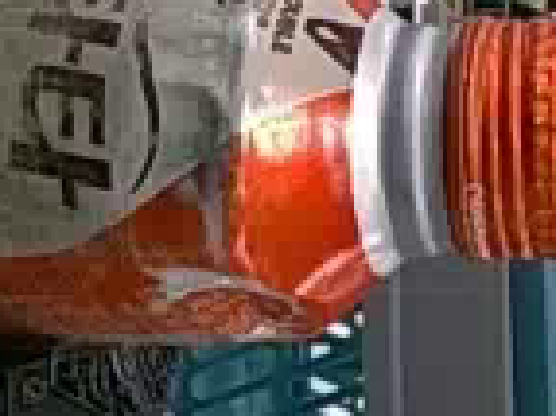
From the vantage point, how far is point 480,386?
243 mm

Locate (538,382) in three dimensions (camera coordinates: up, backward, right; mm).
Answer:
(-51, -237, 75)

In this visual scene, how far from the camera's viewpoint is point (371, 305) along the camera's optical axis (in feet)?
0.841

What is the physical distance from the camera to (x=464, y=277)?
0.807ft

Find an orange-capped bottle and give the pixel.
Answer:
(270, 149)

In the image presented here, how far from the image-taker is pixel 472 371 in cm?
24.5

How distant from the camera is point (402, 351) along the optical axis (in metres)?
0.255

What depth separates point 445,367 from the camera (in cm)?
24.8

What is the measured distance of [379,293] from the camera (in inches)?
10.05

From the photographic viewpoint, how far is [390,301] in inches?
10.00
